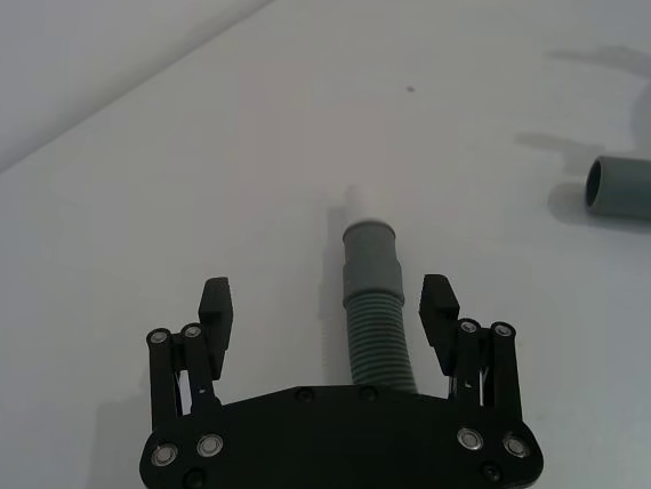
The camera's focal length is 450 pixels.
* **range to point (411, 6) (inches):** 15
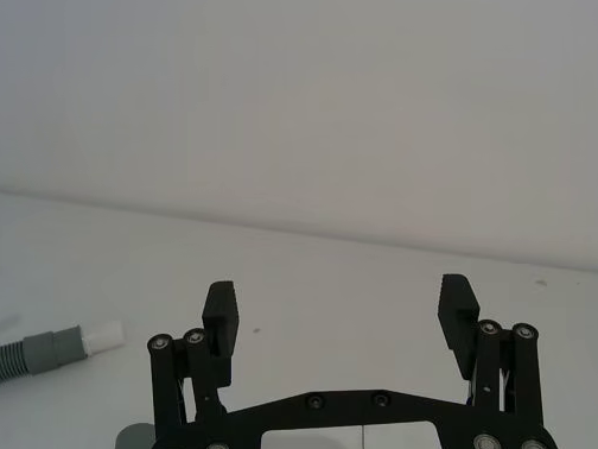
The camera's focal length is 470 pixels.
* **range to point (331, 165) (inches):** 20
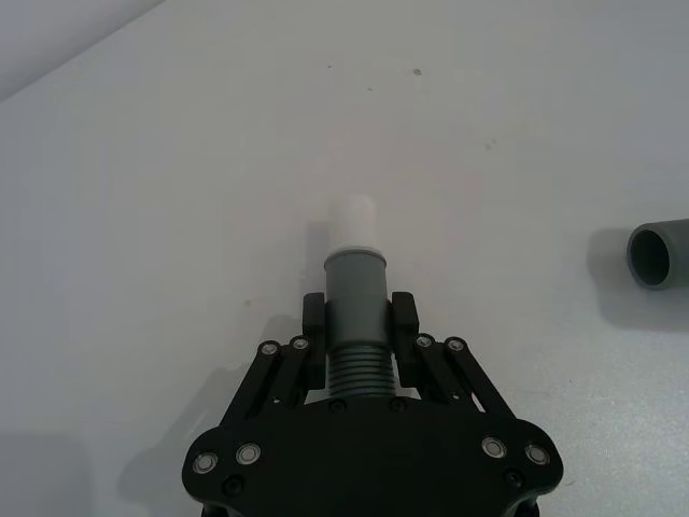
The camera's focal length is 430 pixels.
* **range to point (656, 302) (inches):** 8
